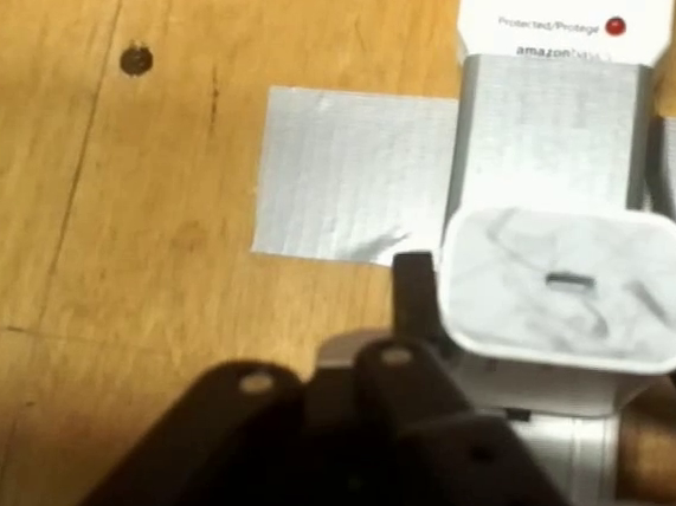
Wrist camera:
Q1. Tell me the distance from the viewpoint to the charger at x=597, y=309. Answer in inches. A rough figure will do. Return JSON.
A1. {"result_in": 5}

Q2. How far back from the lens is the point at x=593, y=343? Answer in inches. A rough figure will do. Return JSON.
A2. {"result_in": 5}

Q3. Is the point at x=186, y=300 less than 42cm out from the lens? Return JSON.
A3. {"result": true}

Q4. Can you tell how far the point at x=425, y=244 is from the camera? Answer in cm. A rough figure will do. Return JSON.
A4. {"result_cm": 22}

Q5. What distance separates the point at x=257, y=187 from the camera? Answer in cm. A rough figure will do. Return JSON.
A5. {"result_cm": 23}

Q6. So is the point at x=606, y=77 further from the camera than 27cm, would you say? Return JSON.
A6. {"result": false}

